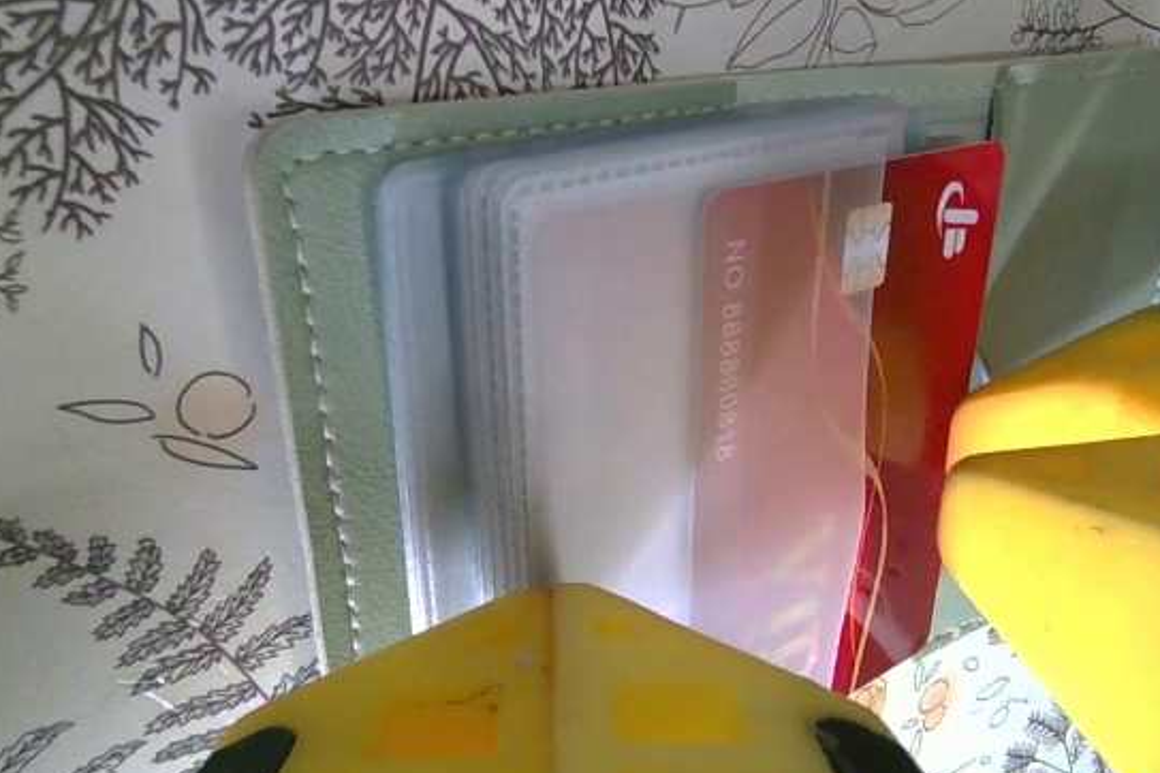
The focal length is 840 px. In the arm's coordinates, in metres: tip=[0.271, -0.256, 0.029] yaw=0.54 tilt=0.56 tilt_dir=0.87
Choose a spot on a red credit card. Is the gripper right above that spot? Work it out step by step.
Red credit card: pixel (943, 191)
Spot straight below the gripper: (495, 569)
Gap right in the picture ≈ 0.059 m
Gap up in the picture ≈ 0.045 m
Picture right, in the arm's axes = (cos(yaw), sin(yaw)) = (cos(0.54), sin(0.54)) = (0.858, 0.514)
Picture up, in the arm's axes = (-sin(yaw), cos(yaw)) = (-0.514, 0.858)
Move = gap right * picture right + gap up * picture up = 0.059 * (0.858, 0.514) + 0.045 * (-0.514, 0.858) = (0.027, 0.069) m
Target = tip + move = (0.271, -0.256) + (0.027, 0.069) = (0.298, -0.187) m
Distance to move = sqrt(0.027^2 + 0.069^2) = 0.074 m
Lined up (within 0.02 m)? 0.074 >= 0.02, so no
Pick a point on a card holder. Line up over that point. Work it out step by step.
Card holder: pixel (321, 165)
Spot straight below the gripper: (495, 569)
Gap right in the picture ≈ -0.018 m
Gap up in the picture ≈ 0.052 m
Picture right, in the arm's axes = (cos(yaw), sin(yaw)) = (cos(0.54), sin(0.54)) = (0.858, 0.514)
Picture up, in the arm's axes = (-sin(yaw), cos(yaw)) = (-0.514, 0.858)
Move = gap right * picture right + gap up * picture up = -0.018 * (0.858, 0.514) + 0.052 * (-0.514, 0.858) = (-0.042, 0.035) m
Target = tip + move = (0.271, -0.256) + (-0.042, 0.035) = (0.229, -0.221) m
Distance to move = sqrt((-0.042)^2 + 0.035^2) = 0.055 m
Lined up to begin with (within 0.02 m)? 0.055 >= 0.02, so no
